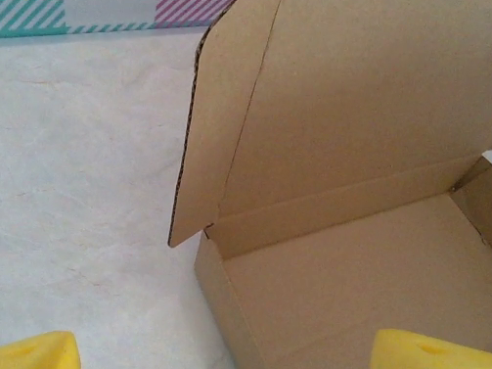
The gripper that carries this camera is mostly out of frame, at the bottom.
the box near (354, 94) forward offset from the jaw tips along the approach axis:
13.3 centimetres
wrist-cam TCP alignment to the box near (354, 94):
6.8 centimetres right, 3.8 centimetres up
